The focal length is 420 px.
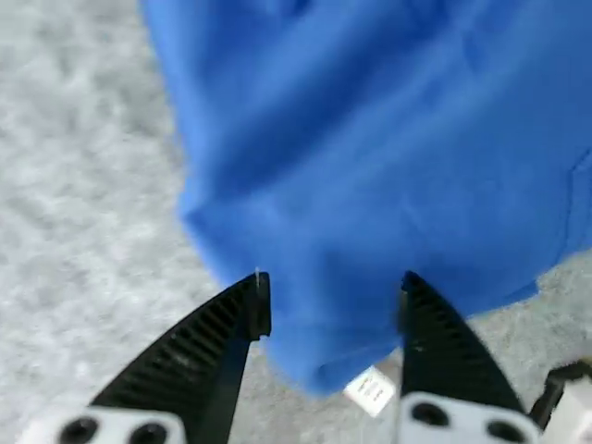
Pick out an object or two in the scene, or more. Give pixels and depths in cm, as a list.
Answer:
- blue shirt (370,158): 13.8 cm
- white tag (370,390): 18.9 cm

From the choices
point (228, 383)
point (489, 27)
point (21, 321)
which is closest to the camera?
point (228, 383)

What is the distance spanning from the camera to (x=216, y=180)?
0.14 meters

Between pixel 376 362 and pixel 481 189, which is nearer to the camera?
pixel 481 189

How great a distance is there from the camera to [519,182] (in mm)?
138

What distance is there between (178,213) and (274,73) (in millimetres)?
59

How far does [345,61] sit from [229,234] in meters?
0.07

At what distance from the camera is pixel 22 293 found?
0.564 feet

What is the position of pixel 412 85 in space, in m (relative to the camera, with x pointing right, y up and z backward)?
(0.040, 0.041, -0.132)

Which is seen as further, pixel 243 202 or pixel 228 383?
pixel 243 202

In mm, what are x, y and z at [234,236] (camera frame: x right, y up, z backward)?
(-18, -7, -148)

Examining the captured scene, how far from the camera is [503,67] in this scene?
12.7 cm

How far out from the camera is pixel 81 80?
13.9 centimetres

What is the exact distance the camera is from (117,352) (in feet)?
0.60

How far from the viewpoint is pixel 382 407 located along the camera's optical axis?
0.19 meters

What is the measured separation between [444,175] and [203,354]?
0.09 meters

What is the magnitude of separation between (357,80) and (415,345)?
81mm

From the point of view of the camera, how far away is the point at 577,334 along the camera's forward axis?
176mm
